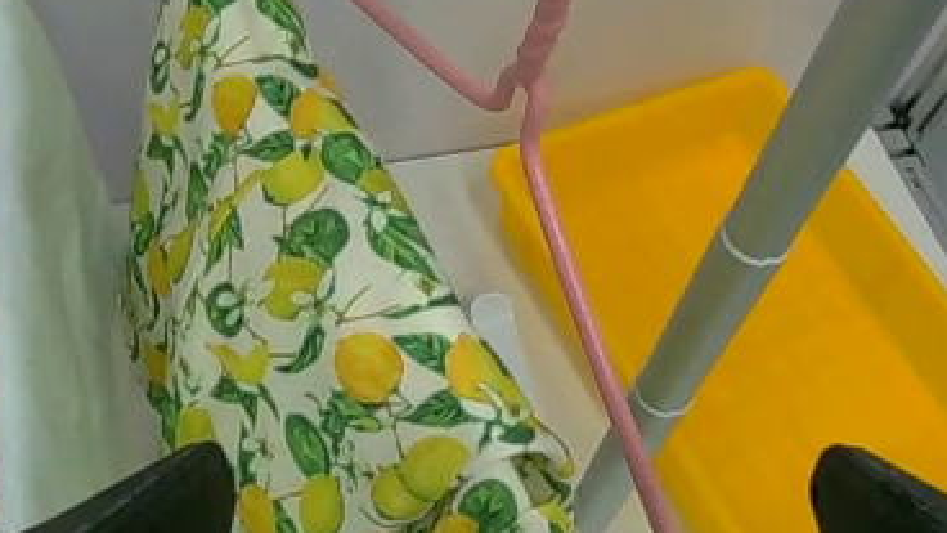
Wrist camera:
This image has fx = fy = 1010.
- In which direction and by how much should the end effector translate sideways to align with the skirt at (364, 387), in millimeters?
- 46 mm left
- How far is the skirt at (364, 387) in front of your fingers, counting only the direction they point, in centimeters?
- Around 8.2 cm
